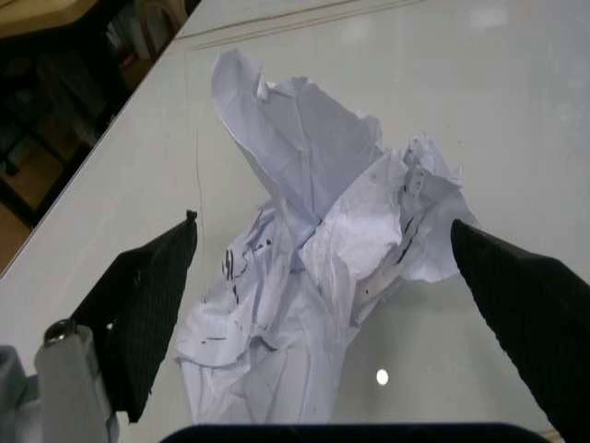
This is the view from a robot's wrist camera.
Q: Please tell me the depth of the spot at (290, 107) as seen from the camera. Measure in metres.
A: 0.140 m
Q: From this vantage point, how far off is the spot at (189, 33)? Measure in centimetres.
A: 41.7 cm
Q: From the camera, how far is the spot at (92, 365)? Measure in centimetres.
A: 6.5 cm
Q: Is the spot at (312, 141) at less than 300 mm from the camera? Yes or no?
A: Yes
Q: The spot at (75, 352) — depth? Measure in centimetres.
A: 6.2 cm
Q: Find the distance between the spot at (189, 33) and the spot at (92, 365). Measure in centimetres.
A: 42.8 cm
